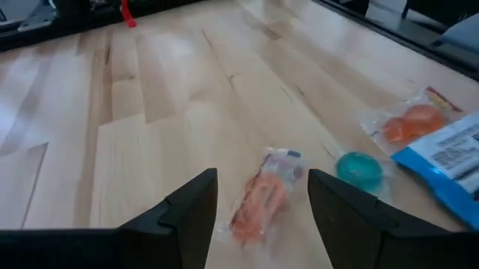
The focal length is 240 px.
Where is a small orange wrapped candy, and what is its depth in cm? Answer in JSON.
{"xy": [257, 203], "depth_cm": 15.0}
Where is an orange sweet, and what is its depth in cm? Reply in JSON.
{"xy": [411, 124], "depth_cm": 17.2}
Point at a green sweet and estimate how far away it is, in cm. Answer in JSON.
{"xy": [359, 168], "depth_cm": 14.8}
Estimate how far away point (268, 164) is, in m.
0.169
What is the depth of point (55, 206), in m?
0.166
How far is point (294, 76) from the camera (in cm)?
24.0
